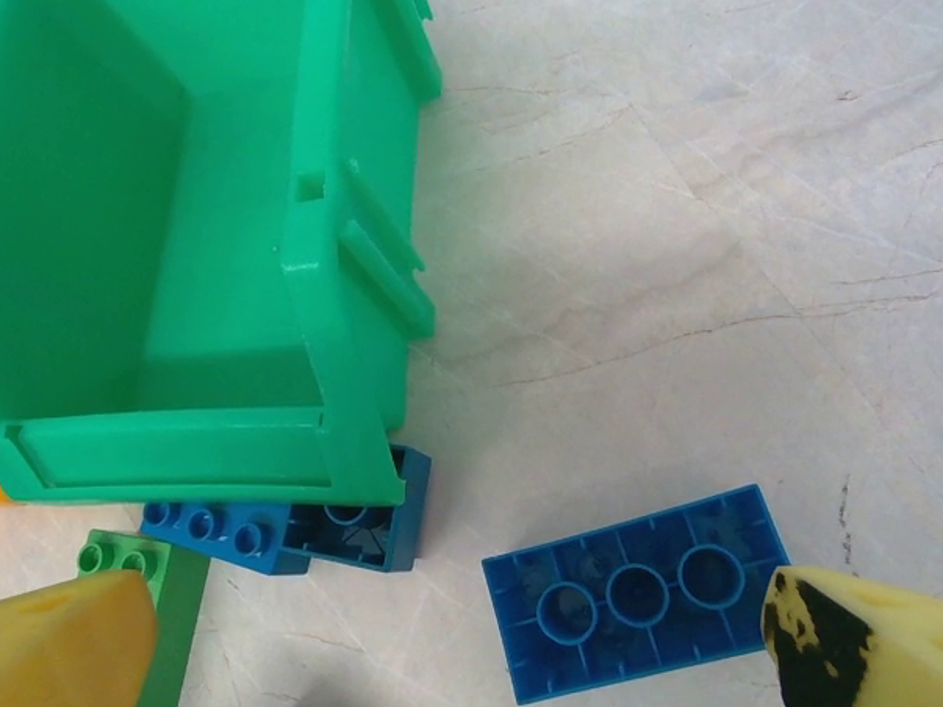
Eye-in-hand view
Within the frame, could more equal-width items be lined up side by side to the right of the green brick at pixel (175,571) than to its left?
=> yes
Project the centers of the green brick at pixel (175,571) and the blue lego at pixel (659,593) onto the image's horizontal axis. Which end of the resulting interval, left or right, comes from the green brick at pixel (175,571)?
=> left
